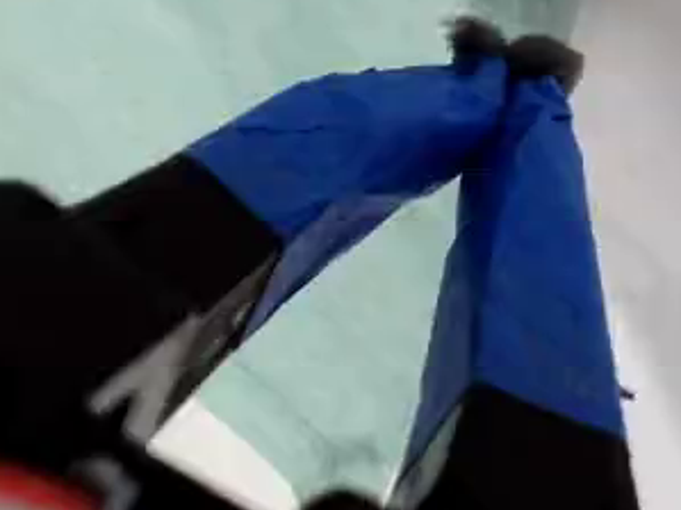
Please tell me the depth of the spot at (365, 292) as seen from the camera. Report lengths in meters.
0.322 m
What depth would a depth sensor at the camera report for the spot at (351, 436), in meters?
0.340 m
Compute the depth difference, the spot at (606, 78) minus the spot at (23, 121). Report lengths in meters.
-0.109 m
